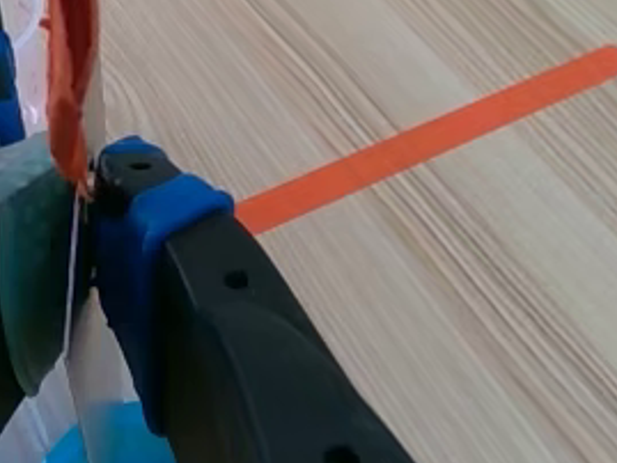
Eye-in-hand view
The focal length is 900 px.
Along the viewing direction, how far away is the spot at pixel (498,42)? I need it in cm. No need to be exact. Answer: 50 cm.
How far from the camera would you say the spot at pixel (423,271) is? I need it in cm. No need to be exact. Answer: 42 cm.
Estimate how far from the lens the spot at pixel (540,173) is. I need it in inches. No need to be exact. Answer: 18 in.
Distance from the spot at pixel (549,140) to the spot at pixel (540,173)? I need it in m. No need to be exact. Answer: 0.02 m.
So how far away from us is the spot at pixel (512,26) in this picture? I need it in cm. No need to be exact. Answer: 51 cm.
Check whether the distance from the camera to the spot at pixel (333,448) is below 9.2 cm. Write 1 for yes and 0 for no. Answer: 1
